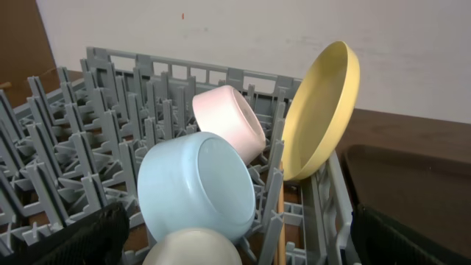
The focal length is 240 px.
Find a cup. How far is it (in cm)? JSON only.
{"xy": [196, 248], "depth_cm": 14.1}
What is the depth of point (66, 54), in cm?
61.2
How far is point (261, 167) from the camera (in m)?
0.355
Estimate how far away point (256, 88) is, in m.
0.516
